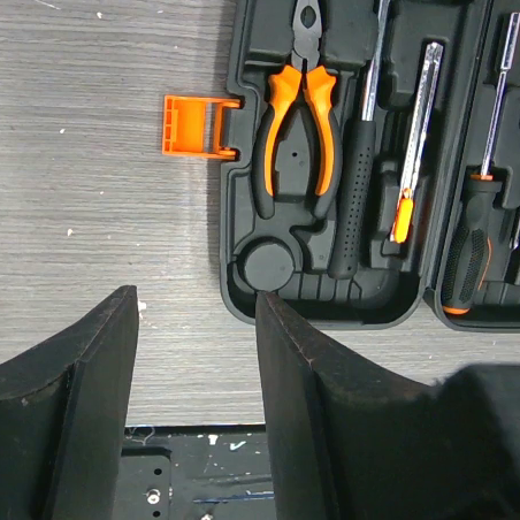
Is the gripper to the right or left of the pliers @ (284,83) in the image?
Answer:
Left.
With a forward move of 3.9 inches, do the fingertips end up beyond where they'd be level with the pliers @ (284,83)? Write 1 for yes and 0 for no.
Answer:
0
